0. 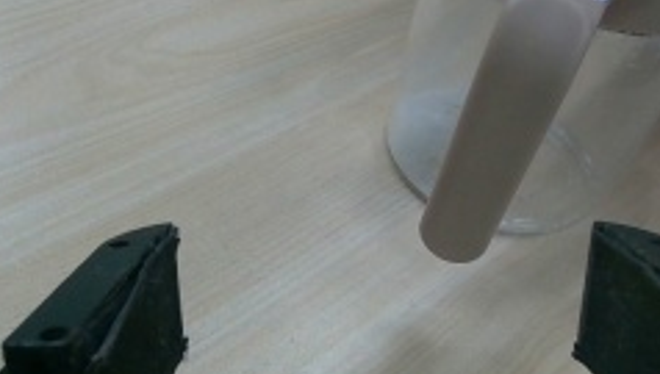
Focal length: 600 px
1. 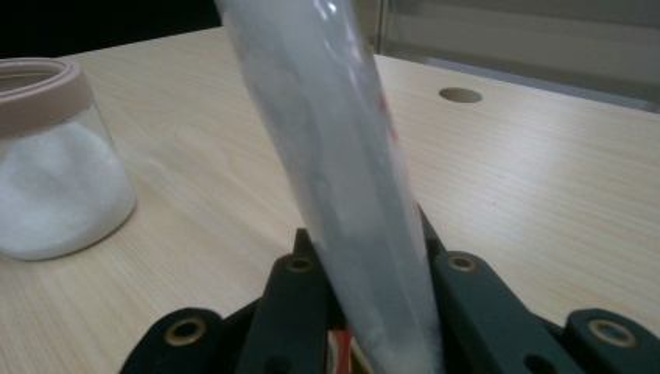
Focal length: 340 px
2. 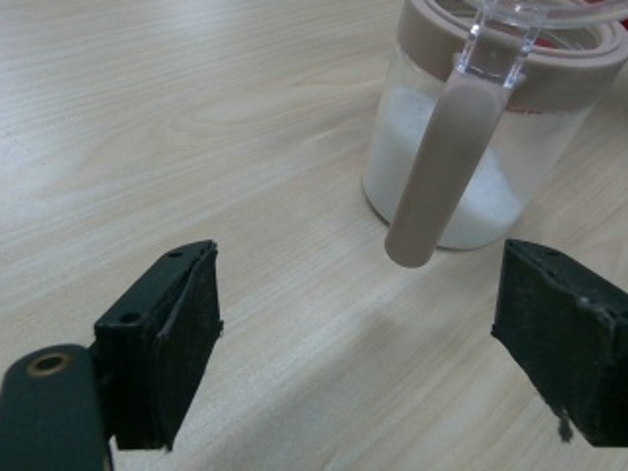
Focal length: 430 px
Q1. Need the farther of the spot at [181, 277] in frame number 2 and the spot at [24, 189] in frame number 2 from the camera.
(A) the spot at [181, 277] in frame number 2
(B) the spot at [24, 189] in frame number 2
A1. (B) the spot at [24, 189] in frame number 2

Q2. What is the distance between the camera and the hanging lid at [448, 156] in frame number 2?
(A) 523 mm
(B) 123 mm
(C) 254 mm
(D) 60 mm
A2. (B) 123 mm

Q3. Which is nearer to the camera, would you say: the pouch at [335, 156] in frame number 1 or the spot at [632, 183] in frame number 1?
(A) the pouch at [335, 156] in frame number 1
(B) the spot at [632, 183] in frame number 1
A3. (A) the pouch at [335, 156] in frame number 1

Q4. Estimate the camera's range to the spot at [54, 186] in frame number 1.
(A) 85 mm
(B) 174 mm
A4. (B) 174 mm

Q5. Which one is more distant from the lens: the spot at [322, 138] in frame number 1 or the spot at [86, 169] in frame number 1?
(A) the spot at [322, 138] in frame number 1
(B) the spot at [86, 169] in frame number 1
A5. (B) the spot at [86, 169] in frame number 1

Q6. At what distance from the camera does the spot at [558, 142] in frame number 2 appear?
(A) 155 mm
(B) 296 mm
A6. (A) 155 mm

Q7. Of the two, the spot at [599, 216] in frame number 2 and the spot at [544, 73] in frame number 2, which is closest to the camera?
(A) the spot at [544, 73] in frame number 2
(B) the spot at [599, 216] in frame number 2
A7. (A) the spot at [544, 73] in frame number 2

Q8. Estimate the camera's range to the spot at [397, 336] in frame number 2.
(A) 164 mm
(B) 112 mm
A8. (A) 164 mm

